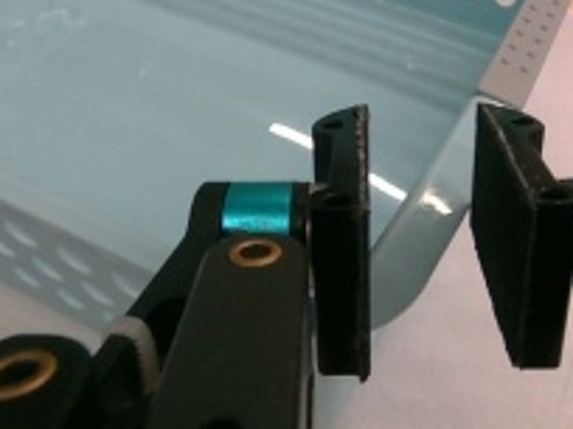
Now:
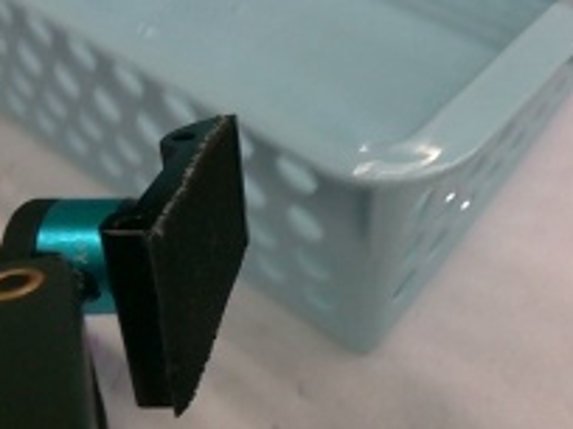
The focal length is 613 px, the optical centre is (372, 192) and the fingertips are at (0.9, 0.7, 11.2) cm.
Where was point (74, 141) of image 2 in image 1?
out of view
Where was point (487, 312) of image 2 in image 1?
[431, 376]
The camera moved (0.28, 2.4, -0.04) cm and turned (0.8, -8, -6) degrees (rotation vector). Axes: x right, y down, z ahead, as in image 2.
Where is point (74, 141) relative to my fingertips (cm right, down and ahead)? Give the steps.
In image 1: out of view, so can't triangulate
Depth: about 18.9 cm
Right of the camera = (x - centre x) * depth / focal length = (74 - 372) * 18.9 / 613 = -9.2 cm
Down from the camera = (y - centre y) * depth / focal length = (141 - 192) * 18.9 / 613 = -1.6 cm
Offset = (right, down, depth) - fingertips = (-9.2, -1.6, 18.9) - (0.9, 0.7, 11.2) = (-10.1, -2.3, 7.7) cm
If I closed now, would that point be between the fingertips? no
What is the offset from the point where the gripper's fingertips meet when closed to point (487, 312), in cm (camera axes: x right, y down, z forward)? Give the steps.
In image 1: (431, 376)
Lens distortion: small
Corrected for the turn = (431, 376) rotated by (-0.8, 8, 6) degrees = (499, 399)
Shift in y = 399 - 312 = 87 px
Pixels from centre = 399 - 192 = 207 px
Depth = (focal length * move down - pixels from centre * move ahead) / shift = (613 * 2.4 - 207 * (-0.04)) / 87 = (1471.2 - (-8.28)) / 87 = 1479.48 / 87 = 17.0 cm
Right of the camera = (x - centre x) * depth / focal length = (487 - 372) * 17.0 / 613 = 3.2 cm
Down from the camera = (y - centre y) * depth / focal length = (312 - 192) * 17.0 / 613 = 3.3 cm
Offset = (right, down, depth) - fingertips = (3.2, 3.3, 17.0) - (0.9, 0.7, 11.2) = (2.3, 2.6, 5.8) cm
If I closed now, would that point be between the fingertips? no
